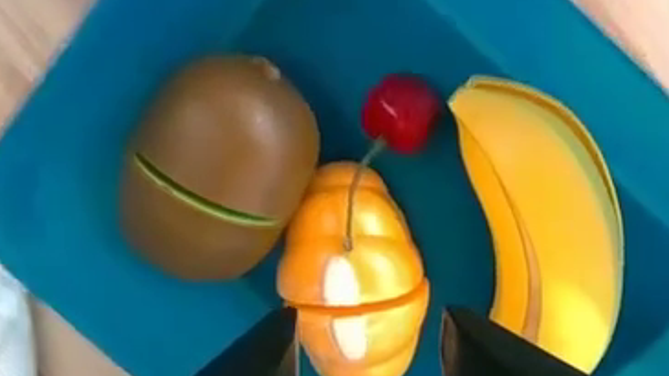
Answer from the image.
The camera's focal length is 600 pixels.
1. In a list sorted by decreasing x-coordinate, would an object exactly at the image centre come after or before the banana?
After
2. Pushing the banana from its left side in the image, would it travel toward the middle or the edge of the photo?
The edge
